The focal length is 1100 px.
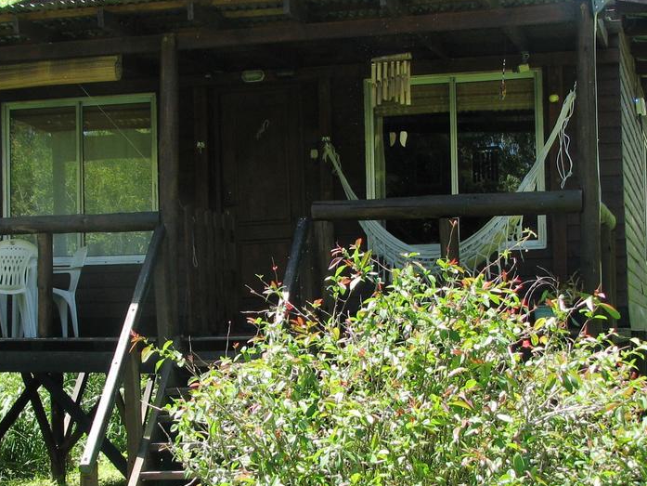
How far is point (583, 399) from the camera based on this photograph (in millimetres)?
4243

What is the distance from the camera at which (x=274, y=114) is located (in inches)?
419

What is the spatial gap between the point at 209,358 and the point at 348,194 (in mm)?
2159

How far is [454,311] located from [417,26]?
4.33m

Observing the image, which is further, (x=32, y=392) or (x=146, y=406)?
(x=32, y=392)

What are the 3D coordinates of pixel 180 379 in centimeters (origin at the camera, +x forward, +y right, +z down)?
(842, -111, 106)

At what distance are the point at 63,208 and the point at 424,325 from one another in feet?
23.4

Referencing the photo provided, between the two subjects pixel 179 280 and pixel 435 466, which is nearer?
pixel 435 466

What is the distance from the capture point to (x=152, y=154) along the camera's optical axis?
1072 centimetres

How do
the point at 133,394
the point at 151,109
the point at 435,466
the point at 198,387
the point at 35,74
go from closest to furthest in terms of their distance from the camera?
the point at 435,466 < the point at 198,387 < the point at 133,394 < the point at 35,74 < the point at 151,109

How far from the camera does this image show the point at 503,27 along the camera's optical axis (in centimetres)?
830

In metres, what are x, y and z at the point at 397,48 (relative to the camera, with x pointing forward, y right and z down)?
(10.15, 0.67, -1.76)

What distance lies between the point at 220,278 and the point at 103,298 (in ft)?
5.47

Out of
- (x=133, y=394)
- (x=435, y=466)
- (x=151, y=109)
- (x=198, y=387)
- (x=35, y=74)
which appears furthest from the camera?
(x=151, y=109)

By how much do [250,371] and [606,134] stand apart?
6.33 m

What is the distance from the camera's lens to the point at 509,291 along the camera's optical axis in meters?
4.67

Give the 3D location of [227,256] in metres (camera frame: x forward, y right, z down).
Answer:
(9.85, -0.86, 0.12)

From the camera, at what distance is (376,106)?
384 inches

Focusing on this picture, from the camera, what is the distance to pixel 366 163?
10.2 m

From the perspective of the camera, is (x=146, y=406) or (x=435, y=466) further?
(x=146, y=406)

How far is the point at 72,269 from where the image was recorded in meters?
9.98

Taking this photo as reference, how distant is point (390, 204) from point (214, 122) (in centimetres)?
320

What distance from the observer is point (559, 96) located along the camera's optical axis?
9.93 m
